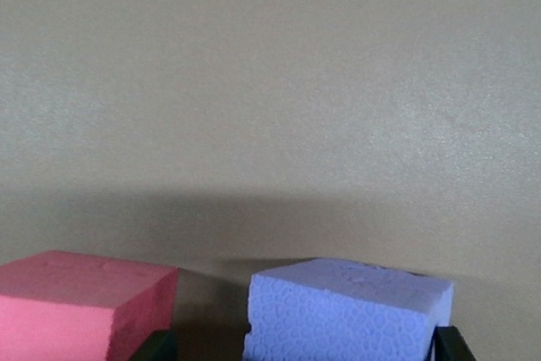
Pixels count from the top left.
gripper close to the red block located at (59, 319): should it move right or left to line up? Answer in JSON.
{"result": "left"}
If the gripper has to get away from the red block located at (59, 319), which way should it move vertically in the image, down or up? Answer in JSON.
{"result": "down"}
